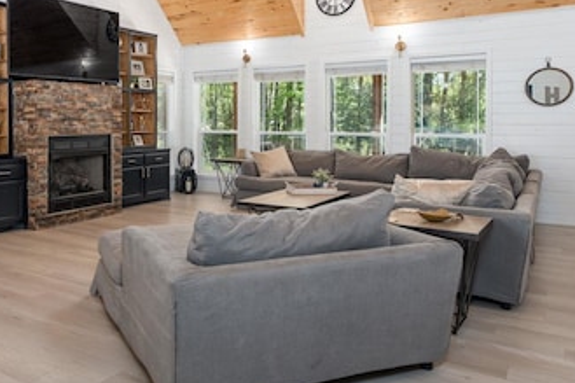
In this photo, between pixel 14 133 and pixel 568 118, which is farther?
pixel 568 118

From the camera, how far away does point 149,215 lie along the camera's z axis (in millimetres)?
6641

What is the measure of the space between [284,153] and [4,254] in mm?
4044

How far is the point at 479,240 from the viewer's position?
3.39 meters

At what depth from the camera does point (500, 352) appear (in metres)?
3.12

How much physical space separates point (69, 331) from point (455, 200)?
9.18 ft

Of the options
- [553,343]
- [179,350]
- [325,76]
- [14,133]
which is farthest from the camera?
[325,76]

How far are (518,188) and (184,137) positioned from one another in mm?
5713

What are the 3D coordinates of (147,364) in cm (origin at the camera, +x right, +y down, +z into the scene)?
(-66, 80, 244)

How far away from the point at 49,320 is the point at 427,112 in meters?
5.88

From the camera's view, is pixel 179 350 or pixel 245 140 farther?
pixel 245 140

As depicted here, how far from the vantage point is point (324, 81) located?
26.2ft

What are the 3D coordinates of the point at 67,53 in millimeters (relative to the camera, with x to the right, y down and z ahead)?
(-2753, -1721, 6017)

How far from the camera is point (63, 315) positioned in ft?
10.4

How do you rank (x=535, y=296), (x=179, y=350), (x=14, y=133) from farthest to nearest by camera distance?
1. (x=14, y=133)
2. (x=535, y=296)
3. (x=179, y=350)

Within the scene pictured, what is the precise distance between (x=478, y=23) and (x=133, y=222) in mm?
5046

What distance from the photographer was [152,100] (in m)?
8.01

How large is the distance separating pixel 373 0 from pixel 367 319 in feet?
18.3

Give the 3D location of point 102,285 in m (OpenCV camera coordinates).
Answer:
(-1.21, 0.61, 3.31)

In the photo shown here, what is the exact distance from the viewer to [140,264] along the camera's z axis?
2479mm

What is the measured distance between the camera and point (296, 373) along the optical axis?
2388mm

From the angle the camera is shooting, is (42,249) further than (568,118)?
No

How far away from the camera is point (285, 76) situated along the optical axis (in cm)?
833
